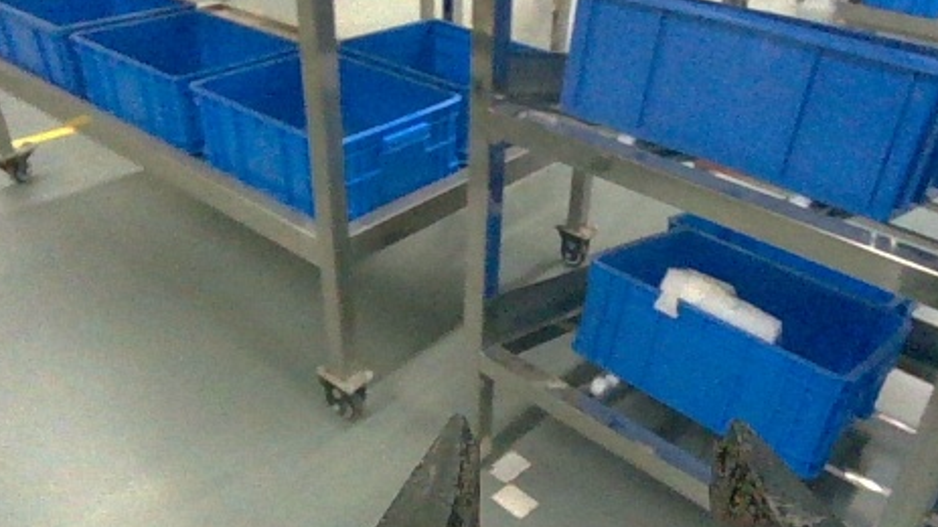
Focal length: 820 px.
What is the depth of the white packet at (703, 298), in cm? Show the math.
Physical size ≈ 17.0 cm
Edges: (659, 286), (776, 319)
Size in the image = √((776 - 659)² + (319 - 286)²) = 122 px
Depth = focal length × physical size / size in the image = 820 × 17.0 / 122 = 114.3 cm
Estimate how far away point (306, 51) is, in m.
1.19
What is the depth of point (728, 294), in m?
1.16
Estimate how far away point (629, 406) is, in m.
1.31
